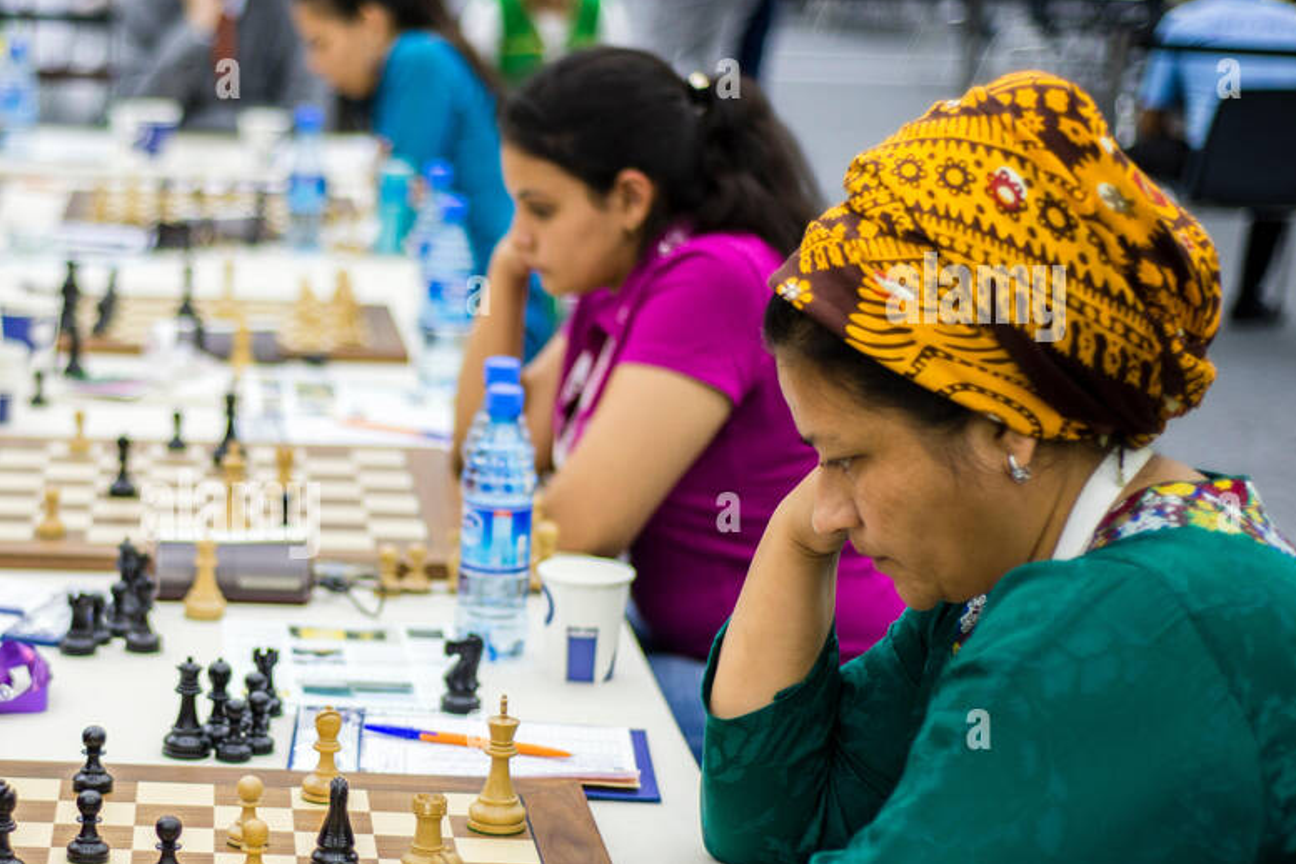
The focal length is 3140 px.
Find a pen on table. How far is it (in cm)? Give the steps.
Location: (459, 739)
Edge pixels: (366, 726), (567, 754)
Apparent span = sqrt((567 - 366)^2 + (754 - 726)^2) = 203 px
True span ≈ 14.9 cm
Distance = focal length * true span / apparent span = 3140 * 14.9 / 203 = 230.5 cm
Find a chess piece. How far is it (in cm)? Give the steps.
Location: (497, 781)
Edge pixels: (496, 833), (504, 698)
Apparent span = sqrt((504 - 496)^2 + (833 - 698)^2) = 135 px
True span ≈ 9.0 cm
Distance = focal length * true span / apparent span = 3140 * 9.0 / 135 = 209.3 cm
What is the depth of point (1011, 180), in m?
1.80
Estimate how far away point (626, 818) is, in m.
2.18
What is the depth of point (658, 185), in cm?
285.8
